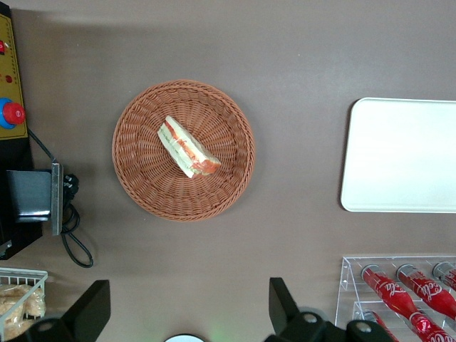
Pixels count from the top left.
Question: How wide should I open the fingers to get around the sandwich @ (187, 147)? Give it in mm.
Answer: 60

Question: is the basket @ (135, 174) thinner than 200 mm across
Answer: no

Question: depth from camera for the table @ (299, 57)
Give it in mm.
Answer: 600

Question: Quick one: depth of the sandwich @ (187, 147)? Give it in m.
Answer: 0.540

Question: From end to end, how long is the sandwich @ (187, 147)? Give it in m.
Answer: 0.147

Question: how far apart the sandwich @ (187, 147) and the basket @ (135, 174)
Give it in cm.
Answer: 14.6

